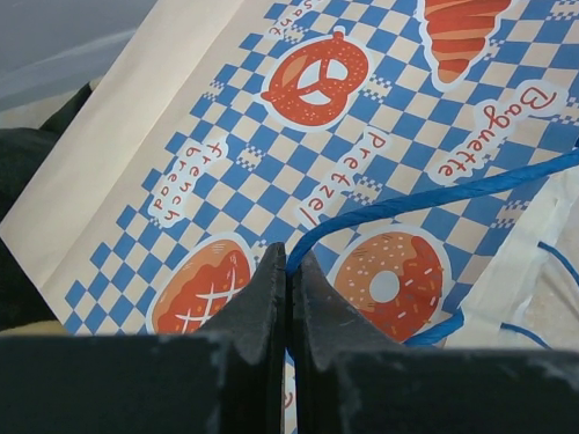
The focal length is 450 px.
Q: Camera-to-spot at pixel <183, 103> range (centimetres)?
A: 27.0 centimetres
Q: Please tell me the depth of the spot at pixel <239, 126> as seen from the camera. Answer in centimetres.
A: 24.9 centimetres
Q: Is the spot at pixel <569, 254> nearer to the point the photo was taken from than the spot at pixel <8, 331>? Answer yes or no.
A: no
